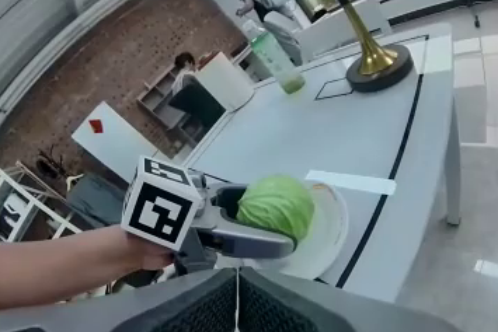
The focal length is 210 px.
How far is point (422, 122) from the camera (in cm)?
21.7
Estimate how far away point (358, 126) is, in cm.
30.2
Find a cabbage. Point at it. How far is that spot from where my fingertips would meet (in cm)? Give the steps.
Where the fingertips would meet: pixel (223, 265), depth ≈ 10.7 cm
Cabbage: pixel (279, 202), depth ≈ 22.9 cm
Ahead = object depth - fingertip depth = 22.9 - 10.7 = 12.2 cm
Right of the fingertips ≈ 5.4 cm
Down from the fingertips ≈ -1.3 cm
Distance = √(ahead² + right² + down²) = √(12.2² + 5.4² + (-1.3)²) = 13.4 cm
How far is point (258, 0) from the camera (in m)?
2.027
